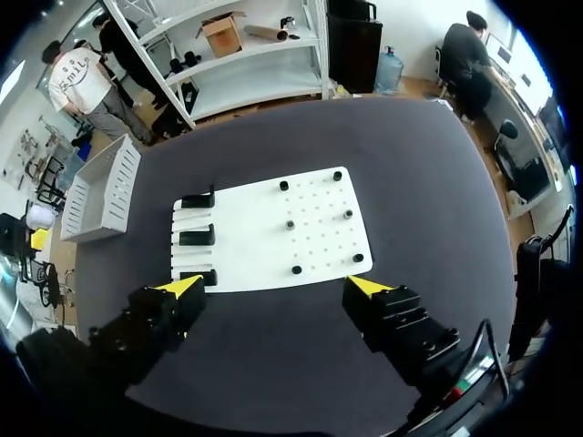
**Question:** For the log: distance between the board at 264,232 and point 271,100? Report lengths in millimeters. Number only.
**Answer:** 1476

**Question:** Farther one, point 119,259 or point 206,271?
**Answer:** point 119,259

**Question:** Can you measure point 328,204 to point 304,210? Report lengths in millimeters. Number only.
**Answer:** 35

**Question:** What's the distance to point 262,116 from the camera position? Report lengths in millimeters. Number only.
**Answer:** 359

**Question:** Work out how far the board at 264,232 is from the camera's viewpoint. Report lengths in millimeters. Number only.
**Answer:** 267

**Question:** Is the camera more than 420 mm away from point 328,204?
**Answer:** no

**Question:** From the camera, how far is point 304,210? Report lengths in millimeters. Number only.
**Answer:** 269

